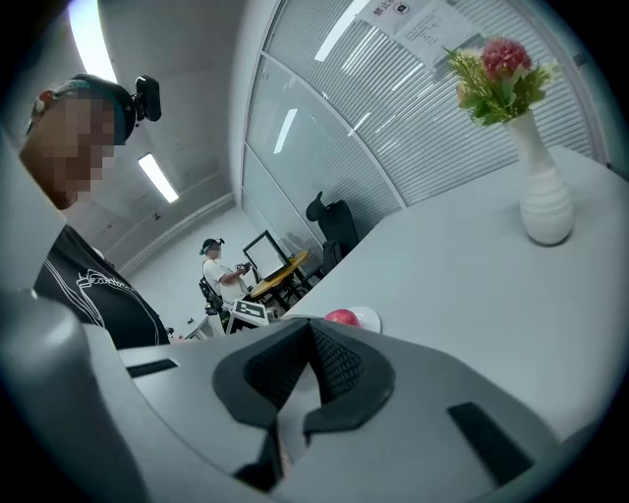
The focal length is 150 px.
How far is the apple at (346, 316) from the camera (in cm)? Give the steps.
True size: about 5.7 cm
Opposite edges: (329, 313), (358, 319)
Apparent size = sqrt((358 - 329)^2 + (319 - 313)^2) = 30 px
Distance from the camera = focal length * true size / apparent size = 150 * 5.7 / 30 = 28.5 cm
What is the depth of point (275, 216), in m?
2.316
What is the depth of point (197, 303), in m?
2.925
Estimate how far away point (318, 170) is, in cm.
114.1
